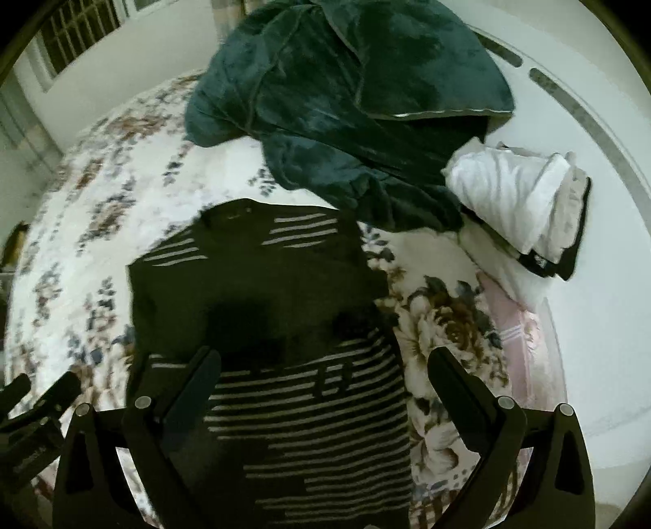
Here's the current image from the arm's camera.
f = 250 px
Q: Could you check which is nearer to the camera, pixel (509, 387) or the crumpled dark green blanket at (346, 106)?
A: Pixel (509, 387).
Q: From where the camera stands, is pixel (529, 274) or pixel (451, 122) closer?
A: Pixel (529, 274).
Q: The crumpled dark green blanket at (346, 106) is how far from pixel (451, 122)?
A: 27.5 centimeters.
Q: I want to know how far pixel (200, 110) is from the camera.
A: 47.6 centimeters.
